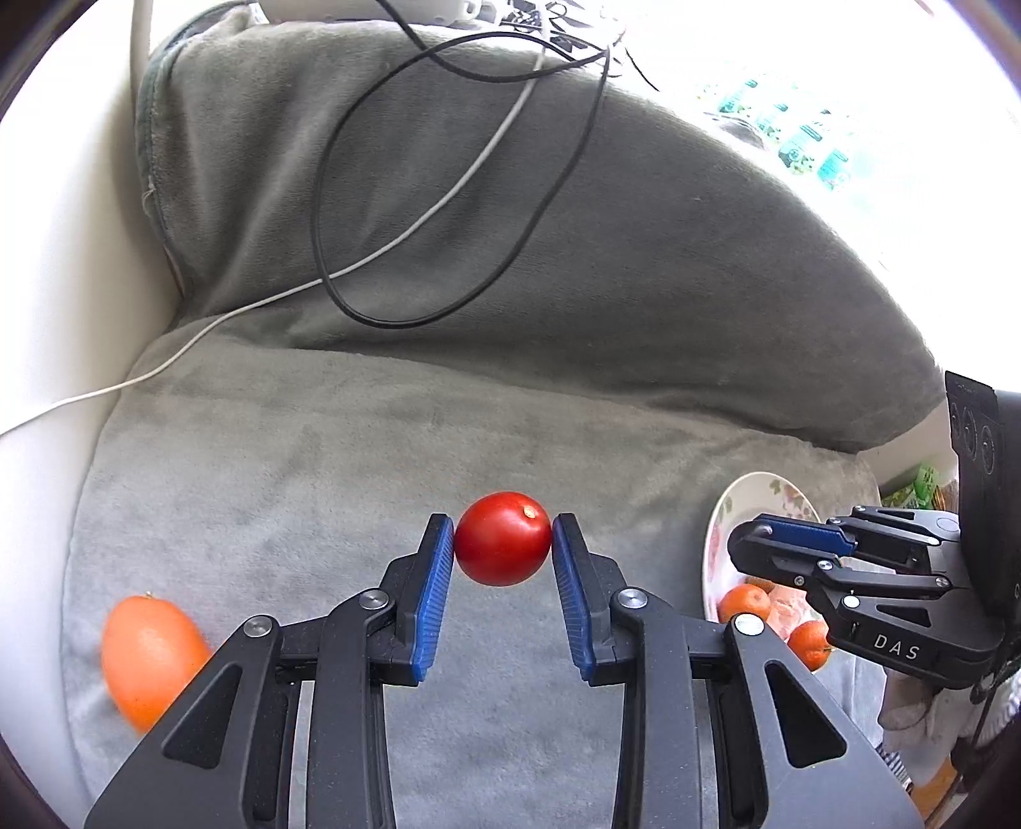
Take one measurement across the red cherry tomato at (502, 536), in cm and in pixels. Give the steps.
Actual size ≈ 3.0 cm
Opposite edges: (502, 491), (502, 585)
Size in the image = 585 - 491 = 94 px
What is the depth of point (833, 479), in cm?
33.5
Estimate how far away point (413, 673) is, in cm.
6.6
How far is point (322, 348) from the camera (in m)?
0.24
